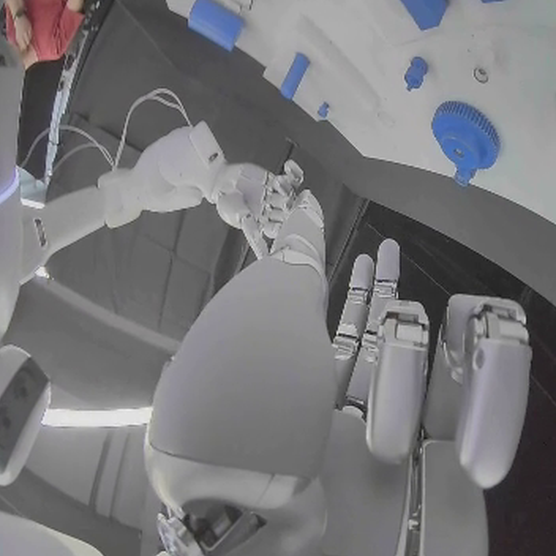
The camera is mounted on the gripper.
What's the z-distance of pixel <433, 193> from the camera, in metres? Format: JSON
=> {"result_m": 0.268}
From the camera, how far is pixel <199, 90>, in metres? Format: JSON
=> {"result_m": 0.895}
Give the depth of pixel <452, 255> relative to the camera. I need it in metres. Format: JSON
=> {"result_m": 0.581}
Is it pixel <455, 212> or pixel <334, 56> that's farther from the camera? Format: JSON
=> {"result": "pixel <455, 212>"}
